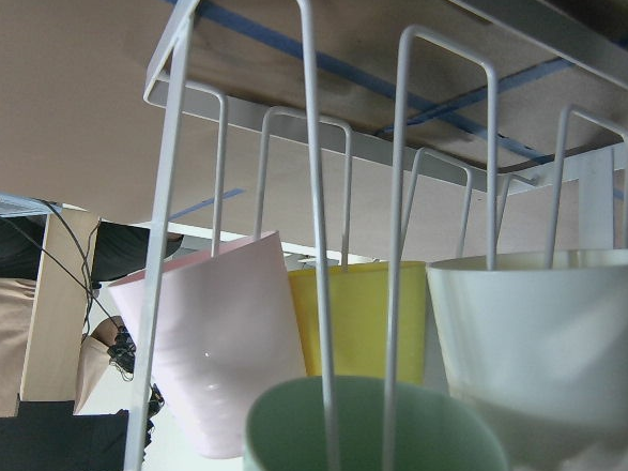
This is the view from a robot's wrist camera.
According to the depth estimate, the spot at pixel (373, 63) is 20.1 cm from the camera.
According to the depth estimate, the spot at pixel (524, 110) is 23.3 cm from the camera.
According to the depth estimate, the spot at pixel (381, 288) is 22.0 cm from the camera.
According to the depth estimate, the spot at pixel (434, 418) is 16.0 cm from the camera.
